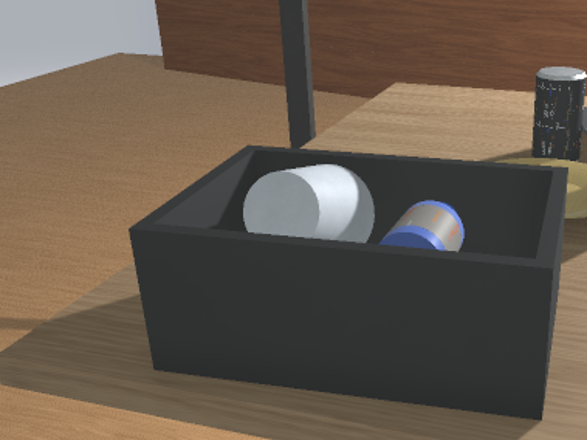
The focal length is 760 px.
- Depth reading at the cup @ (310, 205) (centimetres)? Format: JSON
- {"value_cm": 59.5}
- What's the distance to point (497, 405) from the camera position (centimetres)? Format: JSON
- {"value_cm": 51.8}
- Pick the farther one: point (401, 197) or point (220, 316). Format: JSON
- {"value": "point (401, 197)"}
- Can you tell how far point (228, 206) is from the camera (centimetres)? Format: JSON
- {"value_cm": 68.7}
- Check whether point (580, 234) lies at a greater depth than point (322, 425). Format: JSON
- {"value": true}
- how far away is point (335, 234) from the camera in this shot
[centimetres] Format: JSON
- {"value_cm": 62.5}
